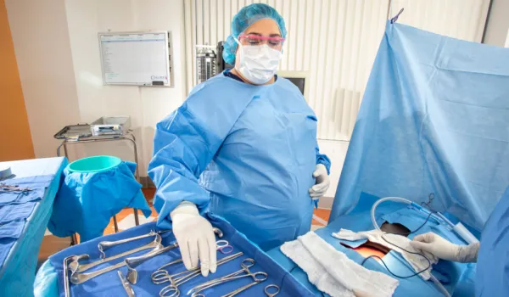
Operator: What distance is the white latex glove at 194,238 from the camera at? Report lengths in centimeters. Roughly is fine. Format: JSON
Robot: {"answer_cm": 94}
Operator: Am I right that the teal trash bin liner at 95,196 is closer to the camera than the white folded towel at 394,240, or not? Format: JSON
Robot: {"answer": false}
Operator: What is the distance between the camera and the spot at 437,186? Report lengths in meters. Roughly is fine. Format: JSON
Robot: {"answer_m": 1.55}
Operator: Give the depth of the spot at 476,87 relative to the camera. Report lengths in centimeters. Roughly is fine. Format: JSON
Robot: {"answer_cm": 143}
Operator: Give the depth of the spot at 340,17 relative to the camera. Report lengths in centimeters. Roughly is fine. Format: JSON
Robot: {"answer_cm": 282}
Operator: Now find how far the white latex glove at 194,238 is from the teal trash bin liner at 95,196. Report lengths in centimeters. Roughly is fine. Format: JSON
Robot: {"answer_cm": 118}
